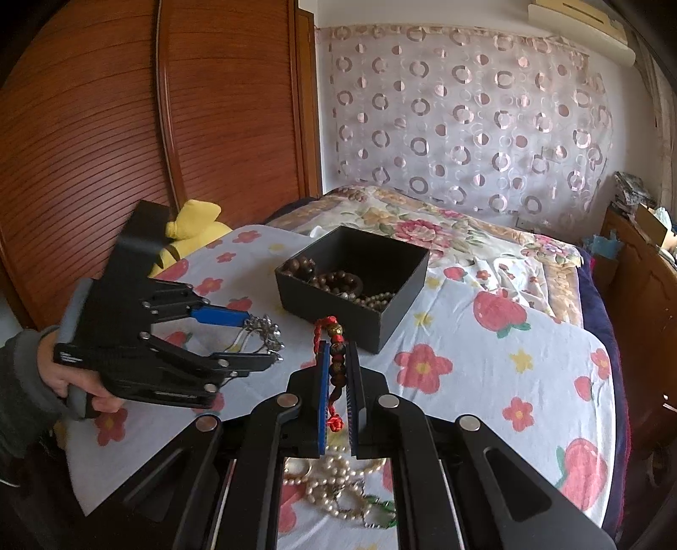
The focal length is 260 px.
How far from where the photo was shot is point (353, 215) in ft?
3.756

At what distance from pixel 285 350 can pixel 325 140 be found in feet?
7.519

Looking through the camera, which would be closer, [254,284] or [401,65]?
[254,284]

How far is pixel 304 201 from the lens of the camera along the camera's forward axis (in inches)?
52.85

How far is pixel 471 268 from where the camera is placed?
82.6cm

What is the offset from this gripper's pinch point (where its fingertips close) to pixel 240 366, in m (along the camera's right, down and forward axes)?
(-0.075, 0.026, 0.054)

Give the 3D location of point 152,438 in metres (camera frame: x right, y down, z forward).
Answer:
(-0.171, 0.142, 0.164)

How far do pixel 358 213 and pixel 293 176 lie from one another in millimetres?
418

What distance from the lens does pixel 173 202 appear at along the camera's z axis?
78.6cm

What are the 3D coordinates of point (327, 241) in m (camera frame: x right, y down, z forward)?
(-0.012, -0.057, 0.333)

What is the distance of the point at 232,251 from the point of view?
0.430 m

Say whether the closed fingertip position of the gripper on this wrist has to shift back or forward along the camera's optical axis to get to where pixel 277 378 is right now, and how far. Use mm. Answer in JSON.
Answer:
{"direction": "forward", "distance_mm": 99}

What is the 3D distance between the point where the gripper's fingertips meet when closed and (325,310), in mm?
125

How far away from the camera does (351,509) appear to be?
0.431ft

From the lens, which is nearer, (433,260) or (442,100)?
(433,260)

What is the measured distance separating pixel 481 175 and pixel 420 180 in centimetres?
49.8

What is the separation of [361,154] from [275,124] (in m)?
1.157

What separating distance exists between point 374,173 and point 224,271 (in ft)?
6.481

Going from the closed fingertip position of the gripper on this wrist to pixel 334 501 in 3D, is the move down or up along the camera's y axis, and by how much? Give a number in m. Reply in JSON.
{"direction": "down", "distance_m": 0.114}

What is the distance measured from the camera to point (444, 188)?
71.29 inches

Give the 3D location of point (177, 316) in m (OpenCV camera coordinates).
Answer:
(-0.143, 0.028, 0.201)

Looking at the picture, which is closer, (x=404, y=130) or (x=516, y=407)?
(x=516, y=407)

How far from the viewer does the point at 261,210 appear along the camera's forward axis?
116.0cm

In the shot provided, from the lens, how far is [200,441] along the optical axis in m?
0.058

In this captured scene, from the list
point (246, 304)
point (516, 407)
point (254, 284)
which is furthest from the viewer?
point (254, 284)

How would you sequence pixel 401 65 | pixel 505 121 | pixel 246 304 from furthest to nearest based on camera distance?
pixel 401 65, pixel 505 121, pixel 246 304

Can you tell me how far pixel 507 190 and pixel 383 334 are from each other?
1929mm
